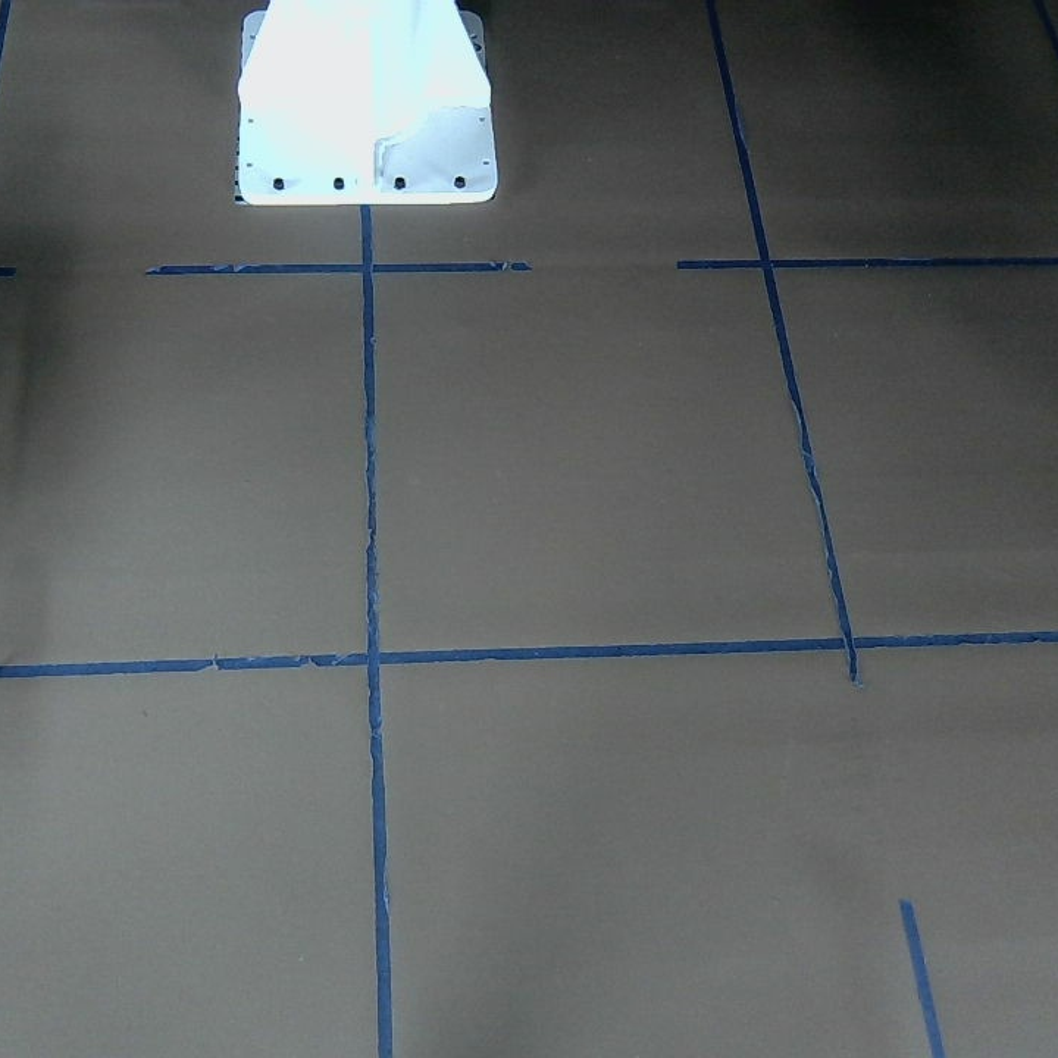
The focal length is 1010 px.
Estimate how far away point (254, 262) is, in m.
0.992
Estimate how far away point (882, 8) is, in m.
1.185
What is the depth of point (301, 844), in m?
0.774
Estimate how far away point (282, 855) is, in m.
0.771
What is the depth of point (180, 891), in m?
0.753
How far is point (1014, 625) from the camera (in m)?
0.875
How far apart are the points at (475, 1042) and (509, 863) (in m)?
0.126
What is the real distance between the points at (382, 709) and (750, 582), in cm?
33.6
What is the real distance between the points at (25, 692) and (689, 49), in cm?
96.2
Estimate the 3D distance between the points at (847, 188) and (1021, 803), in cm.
63.2
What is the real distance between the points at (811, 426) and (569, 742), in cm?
38.4
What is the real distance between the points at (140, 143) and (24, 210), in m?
0.140
